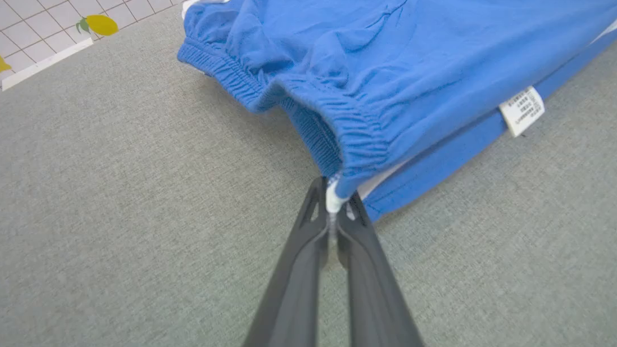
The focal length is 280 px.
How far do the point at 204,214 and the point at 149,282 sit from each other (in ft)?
0.149

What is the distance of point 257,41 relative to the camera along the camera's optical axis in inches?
6.87

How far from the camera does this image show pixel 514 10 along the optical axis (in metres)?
0.204

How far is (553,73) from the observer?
0.170 meters

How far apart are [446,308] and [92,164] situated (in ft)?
0.796

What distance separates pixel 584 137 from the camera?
17.8 centimetres

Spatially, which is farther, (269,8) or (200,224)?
(269,8)

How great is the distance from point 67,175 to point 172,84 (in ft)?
0.324

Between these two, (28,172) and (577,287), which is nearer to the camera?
(577,287)

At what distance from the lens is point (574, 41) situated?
168 millimetres

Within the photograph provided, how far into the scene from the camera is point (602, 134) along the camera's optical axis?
0.179 meters

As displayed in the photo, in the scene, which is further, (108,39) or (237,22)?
(108,39)

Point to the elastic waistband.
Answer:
[350, 136]

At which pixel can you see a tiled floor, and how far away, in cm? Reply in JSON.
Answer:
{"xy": [22, 12], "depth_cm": 56.5}

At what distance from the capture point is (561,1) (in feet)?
0.670

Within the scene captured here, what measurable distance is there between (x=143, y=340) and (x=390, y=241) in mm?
140

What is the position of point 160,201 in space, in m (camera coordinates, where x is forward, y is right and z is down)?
(0.177, -0.092, 0.017)

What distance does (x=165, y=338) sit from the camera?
144mm

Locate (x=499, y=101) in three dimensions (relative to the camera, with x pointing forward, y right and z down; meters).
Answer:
(0.143, 0.104, -0.040)
